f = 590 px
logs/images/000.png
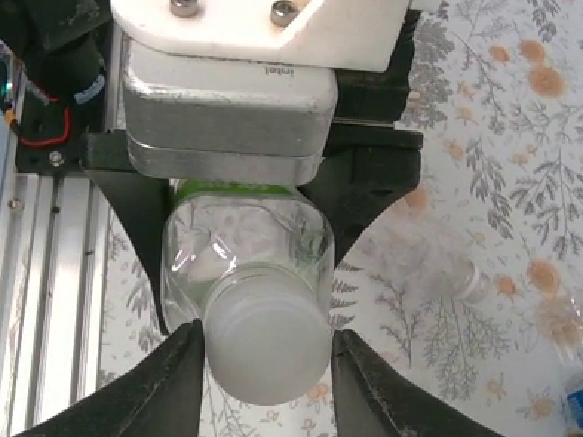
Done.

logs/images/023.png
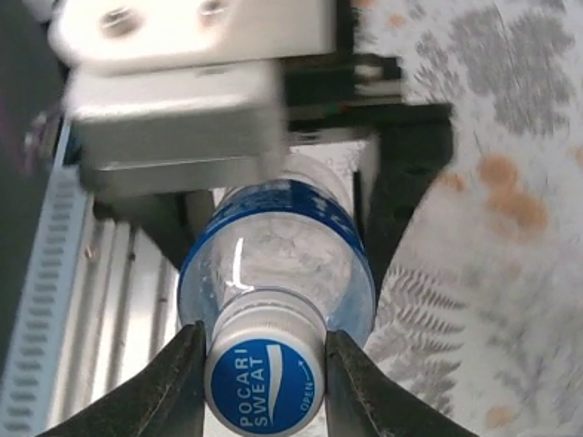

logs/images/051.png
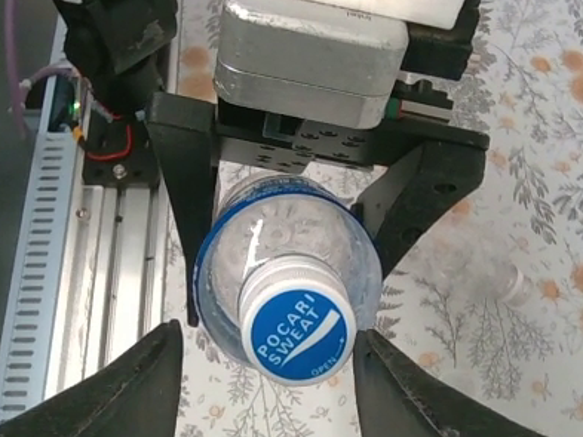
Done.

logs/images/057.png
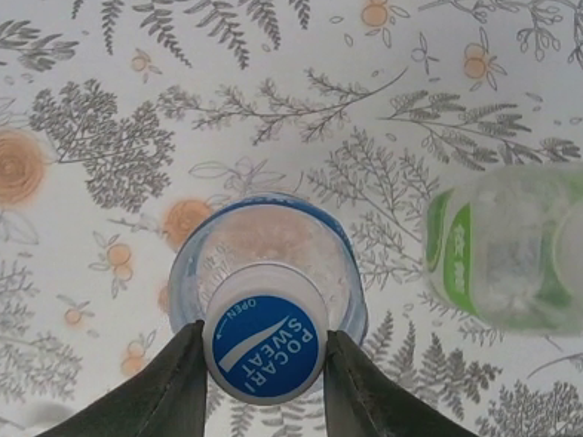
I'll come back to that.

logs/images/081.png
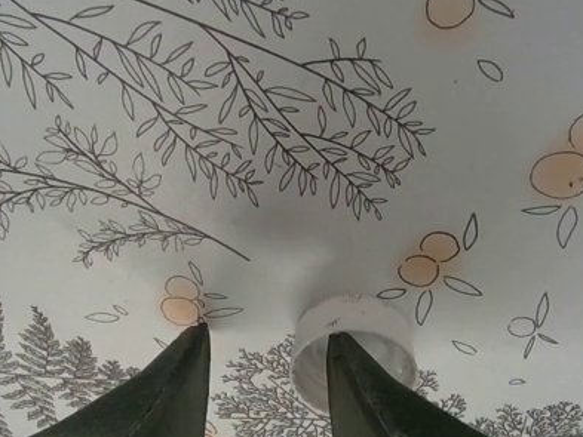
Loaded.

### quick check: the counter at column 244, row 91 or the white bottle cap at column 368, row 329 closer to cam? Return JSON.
{"estimate": "counter"}

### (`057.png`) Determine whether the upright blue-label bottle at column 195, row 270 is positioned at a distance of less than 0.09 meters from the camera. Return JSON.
{"estimate": false}

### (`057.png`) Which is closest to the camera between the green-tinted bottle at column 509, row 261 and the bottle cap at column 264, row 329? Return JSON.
{"estimate": "bottle cap"}

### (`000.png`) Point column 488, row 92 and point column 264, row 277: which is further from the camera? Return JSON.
{"estimate": "point column 488, row 92"}

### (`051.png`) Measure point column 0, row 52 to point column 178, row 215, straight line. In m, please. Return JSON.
{"estimate_m": 0.487}

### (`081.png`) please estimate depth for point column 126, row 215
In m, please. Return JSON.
{"estimate_m": 0.137}

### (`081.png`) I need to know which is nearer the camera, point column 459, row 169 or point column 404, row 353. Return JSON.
{"estimate": "point column 459, row 169"}

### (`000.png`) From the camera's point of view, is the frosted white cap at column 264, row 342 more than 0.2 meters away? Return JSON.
{"estimate": false}

